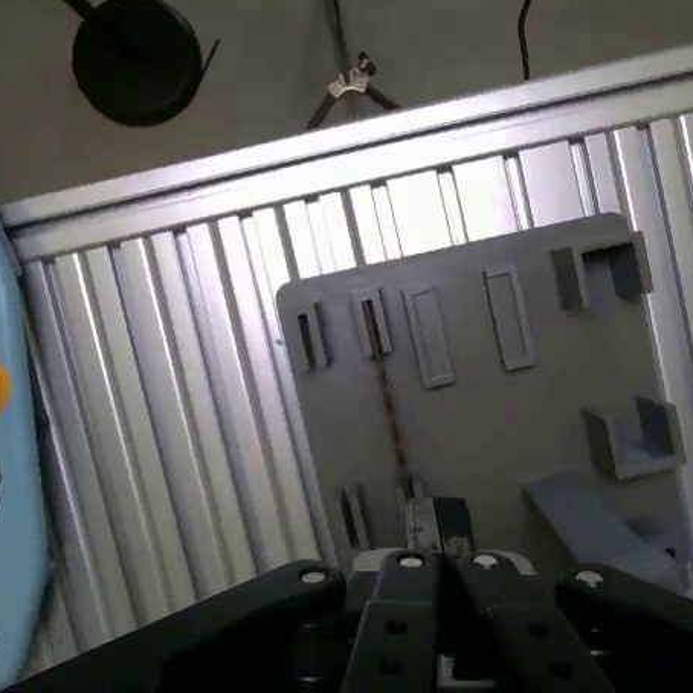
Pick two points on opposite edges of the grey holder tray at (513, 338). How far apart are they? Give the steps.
Real span: about 20.3 cm
Edge pixels: (315, 462), (658, 396)
Span in the image = sqrt((658 - 315)^2 + (462 - 396)^2) = 349 px
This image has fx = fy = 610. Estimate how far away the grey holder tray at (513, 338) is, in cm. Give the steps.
Depth = focal length * real span / span in the image = 610 * 20.3 / 349 = 35.5 cm
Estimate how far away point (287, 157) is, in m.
0.348
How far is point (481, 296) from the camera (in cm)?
34.5
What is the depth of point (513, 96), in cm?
34.7
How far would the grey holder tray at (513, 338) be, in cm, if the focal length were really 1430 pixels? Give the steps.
Depth = focal length * real span / span in the image = 1430 * 20.3 / 349 = 83.2 cm
